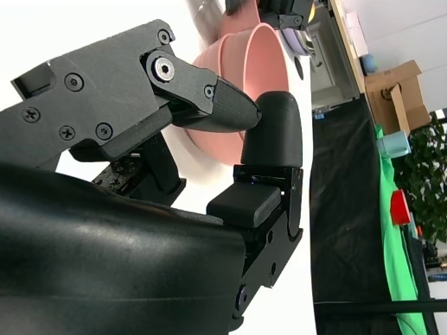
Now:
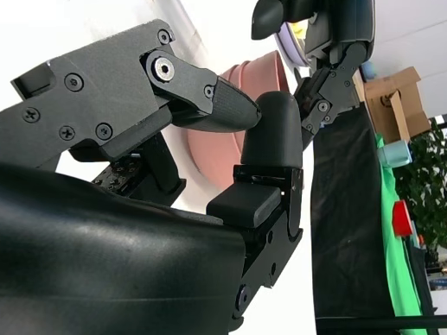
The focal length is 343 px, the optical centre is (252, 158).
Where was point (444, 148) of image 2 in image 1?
[445, 143]
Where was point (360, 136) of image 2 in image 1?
[359, 127]
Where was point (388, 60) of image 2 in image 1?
[389, 53]
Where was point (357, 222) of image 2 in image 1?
[356, 210]
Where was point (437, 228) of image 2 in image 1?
[437, 222]
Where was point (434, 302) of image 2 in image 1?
[431, 293]
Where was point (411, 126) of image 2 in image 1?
[412, 119]
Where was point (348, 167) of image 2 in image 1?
[348, 157]
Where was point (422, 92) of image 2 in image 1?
[422, 86]
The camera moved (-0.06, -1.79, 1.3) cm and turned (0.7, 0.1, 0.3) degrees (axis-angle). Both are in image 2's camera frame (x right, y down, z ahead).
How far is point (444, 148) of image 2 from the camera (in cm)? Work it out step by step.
Same point in image 1: (445, 143)
Lens distortion: small
Without the rotation = (445, 143) rotated by (-0.7, -0.1, -0.3) degrees = (444, 146)
Parallax in y = 146 − 148 = -2 px, too small to triangulate
Estimated depth ≈ 349.1 cm
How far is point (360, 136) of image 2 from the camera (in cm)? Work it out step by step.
Same point in image 1: (359, 127)
Lens distortion: small
Without the rotation = (359, 127) rotated by (-0.7, -0.1, -0.3) degrees = (358, 131)
Parallax in y = 131 − 136 = -5 px, too small to triangulate
Estimated depth ≈ 104.9 cm
